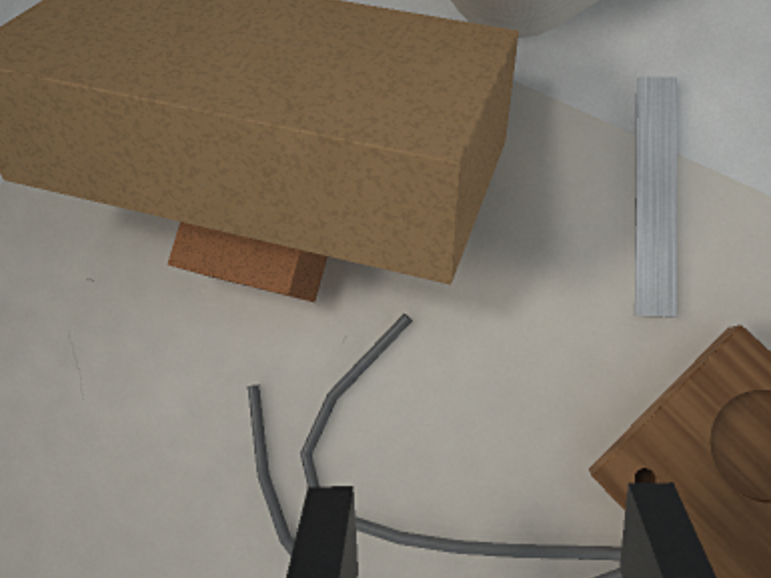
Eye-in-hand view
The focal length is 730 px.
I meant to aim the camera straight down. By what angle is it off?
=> 14 degrees
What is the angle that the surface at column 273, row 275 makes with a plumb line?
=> 90 degrees
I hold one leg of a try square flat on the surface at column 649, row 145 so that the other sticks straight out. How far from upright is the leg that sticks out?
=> 0 degrees
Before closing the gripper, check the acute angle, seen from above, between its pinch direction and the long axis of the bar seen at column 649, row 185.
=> 86 degrees
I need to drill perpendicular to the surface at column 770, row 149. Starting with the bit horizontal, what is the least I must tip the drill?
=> 90 degrees
